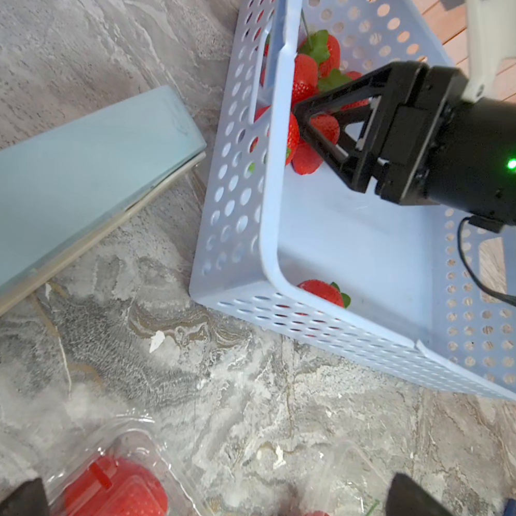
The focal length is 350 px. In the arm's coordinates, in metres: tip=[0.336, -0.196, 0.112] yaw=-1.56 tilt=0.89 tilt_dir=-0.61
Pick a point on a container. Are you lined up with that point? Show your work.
Container: pixel (287, 229)
Going straight down, the gripper lands at: (100, 439)
Gap right in the picture ≈ 0.133 m
Gap up in the picture ≈ 0.133 m
Picture right, in the arm's axes = (cos(yaw), sin(yaw)) = (cos(-1.56), sin(-1.56)) = (0.011, -1.000)
Picture up, in the arm's axes = (-sin(yaw), cos(yaw)) = (1.000, 0.011)
Move = gap right * picture right + gap up * picture up = 0.133 * (0.011, -1.000) + 0.133 * (1.000, 0.011) = (0.134, -0.132) m
Goal = tip + move = (0.336, -0.196) + (0.134, -0.132) = (0.470, -0.328) m
Distance to move = sqrt(0.134^2 + (-0.132)^2) = 0.188 m
Lined up (within 0.02 m)? 0.188 >= 0.02, so no
